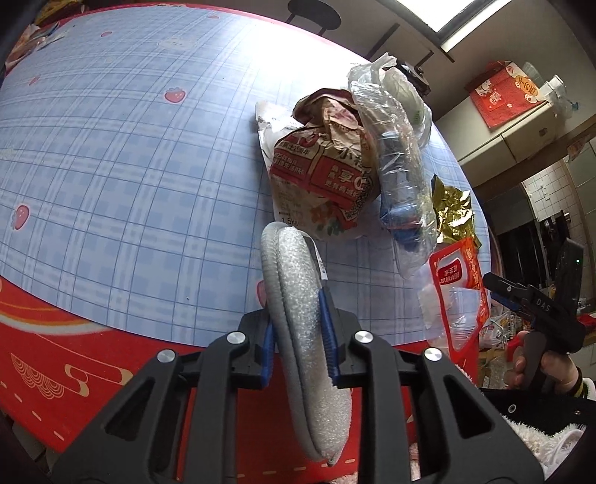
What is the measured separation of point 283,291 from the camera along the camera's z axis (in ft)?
0.34

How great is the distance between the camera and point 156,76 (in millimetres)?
186

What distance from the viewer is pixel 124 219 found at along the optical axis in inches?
5.49

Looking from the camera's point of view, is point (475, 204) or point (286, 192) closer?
point (286, 192)

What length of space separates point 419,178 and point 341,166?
0.09 metres

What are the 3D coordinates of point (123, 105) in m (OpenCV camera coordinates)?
(-0.186, -0.142, 0.160)

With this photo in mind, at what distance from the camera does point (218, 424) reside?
39mm

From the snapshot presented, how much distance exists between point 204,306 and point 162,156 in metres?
0.13

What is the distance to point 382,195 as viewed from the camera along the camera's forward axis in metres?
0.17

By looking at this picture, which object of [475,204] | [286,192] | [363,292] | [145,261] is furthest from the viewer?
[475,204]

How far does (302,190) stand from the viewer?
17.4cm

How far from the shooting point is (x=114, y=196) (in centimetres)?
13.9

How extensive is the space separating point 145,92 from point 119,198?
13.9 cm

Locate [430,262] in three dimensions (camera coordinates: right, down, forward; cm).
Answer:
(12.7, 2.3, 19.5)

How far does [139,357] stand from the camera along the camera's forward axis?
11.6cm

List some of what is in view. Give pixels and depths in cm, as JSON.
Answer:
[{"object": "brown paper bag", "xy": [320, 164], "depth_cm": 15.7}, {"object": "grey insole", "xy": [301, 328], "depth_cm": 9.6}, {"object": "blue checked tablecloth", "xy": [111, 148], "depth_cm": 14.6}]

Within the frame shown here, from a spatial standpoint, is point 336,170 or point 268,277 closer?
point 268,277

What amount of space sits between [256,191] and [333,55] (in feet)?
1.40
